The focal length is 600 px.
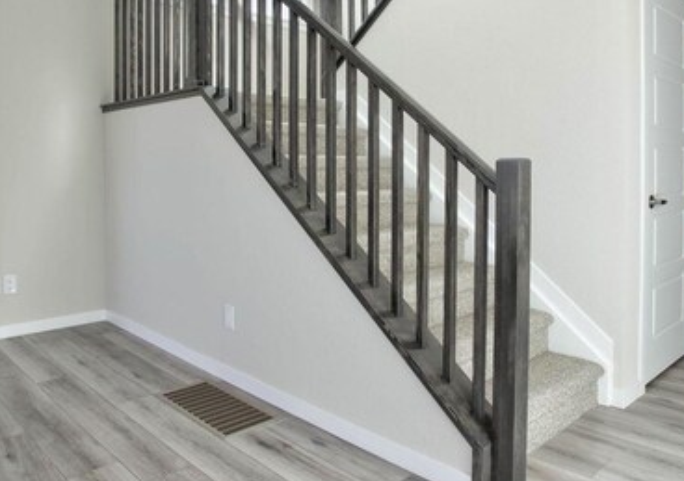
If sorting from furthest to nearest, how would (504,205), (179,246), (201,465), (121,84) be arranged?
(121,84) > (179,246) > (201,465) > (504,205)

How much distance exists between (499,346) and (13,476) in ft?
5.59

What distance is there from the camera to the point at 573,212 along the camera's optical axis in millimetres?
2830

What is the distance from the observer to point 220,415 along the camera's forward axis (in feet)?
8.73

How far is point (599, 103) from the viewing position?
8.76 ft

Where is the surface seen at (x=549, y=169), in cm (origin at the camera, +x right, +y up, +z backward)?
(101, 35, -290)

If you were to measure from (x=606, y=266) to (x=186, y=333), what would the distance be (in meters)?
2.20

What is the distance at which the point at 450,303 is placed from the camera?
2.03m

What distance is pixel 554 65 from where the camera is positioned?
9.27 feet

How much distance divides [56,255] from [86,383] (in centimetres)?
132

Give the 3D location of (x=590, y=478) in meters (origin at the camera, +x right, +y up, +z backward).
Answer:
(0.86, -0.82, -2.12)

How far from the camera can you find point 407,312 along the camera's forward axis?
226cm

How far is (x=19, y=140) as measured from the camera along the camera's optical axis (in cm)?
381

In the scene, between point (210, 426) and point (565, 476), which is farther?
point (210, 426)

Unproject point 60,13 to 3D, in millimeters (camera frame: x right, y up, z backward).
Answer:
(-1838, 1486, -3897)

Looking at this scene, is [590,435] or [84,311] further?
[84,311]

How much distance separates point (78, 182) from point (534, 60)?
9.90 feet

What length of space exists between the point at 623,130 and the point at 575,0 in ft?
2.16

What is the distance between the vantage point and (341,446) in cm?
236

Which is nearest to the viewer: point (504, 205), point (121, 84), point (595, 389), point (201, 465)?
point (504, 205)

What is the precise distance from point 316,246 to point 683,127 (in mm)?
2180

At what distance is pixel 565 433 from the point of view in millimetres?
2484

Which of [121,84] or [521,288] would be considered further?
[121,84]
